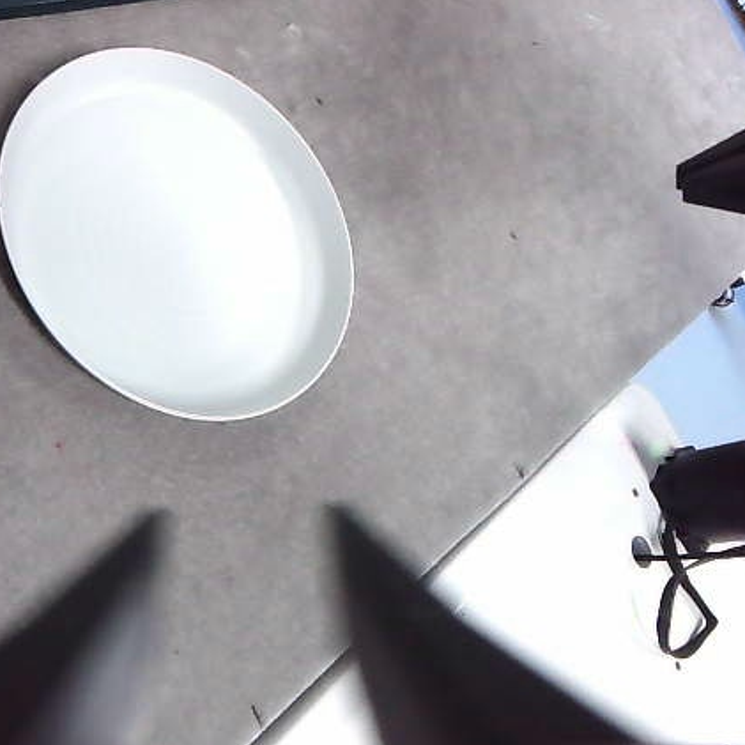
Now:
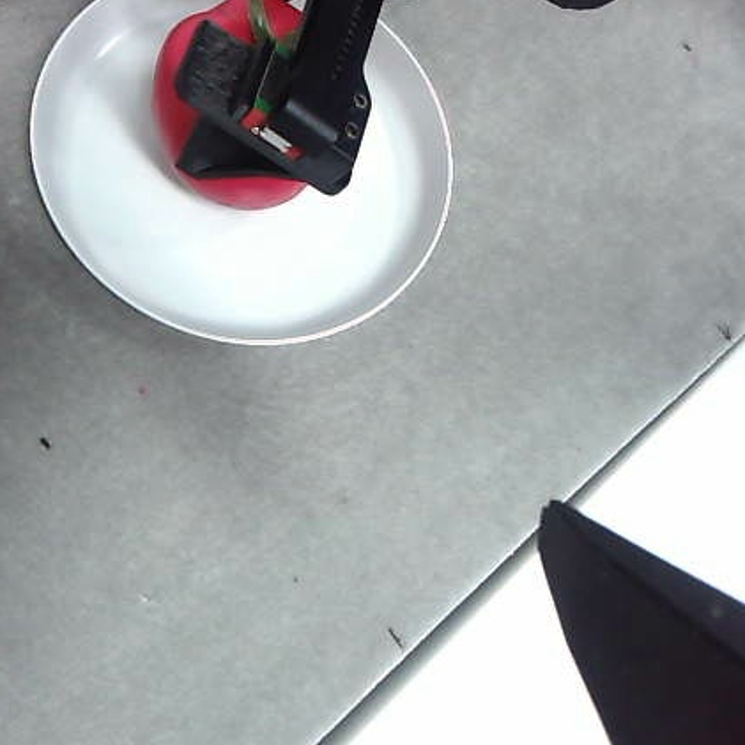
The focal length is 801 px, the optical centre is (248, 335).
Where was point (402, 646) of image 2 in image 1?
[261, 723]
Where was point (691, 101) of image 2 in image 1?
[512, 279]
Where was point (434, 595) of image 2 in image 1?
[292, 676]
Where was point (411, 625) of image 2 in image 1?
[270, 703]
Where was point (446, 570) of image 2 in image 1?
[304, 653]
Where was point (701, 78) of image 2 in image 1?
[520, 263]
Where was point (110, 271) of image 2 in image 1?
[48, 321]
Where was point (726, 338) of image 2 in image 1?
[520, 476]
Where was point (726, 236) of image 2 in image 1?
[526, 392]
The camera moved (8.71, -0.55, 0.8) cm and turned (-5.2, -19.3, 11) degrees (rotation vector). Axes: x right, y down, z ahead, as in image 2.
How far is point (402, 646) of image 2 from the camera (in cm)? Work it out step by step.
Same point in image 1: (261, 723)
Lens distortion: small
With the camera's turn undone = (261, 723) rotated by (5.2, 19.3, -11) degrees = (608, 627)
Disparity in x = 608 − 402 = 206 px
Pixels from centre = 608 − 248 = 360 px
Depth = (focal length × move right − pixels from centre × move ahead) ÷ disparity = (801 × 8.71 − 360 × 0.8) ÷ 206 = (6976.71 − 288) ÷ 206 = 6688.71 ÷ 206 = 32.5 cm
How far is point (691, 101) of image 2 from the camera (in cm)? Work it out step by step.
Same point in image 1: (512, 279)
Lens distortion: small
With the camera's turn undone = (512, 279) rotated by (5.2, 19.3, -11) degrees = (841, 97)
Disparity in x = 841 − 691 = 150 px
Pixels from centre = 841 − 248 = 593 px
Depth = (focal length × move right − pixels from centre × move ahead) ÷ disparity = (801 × 8.71 − 593 × 0.8) ÷ 150 = (6976.71 − 474.4) ÷ 150 = 6502.31 ÷ 150 = 43.3 cm
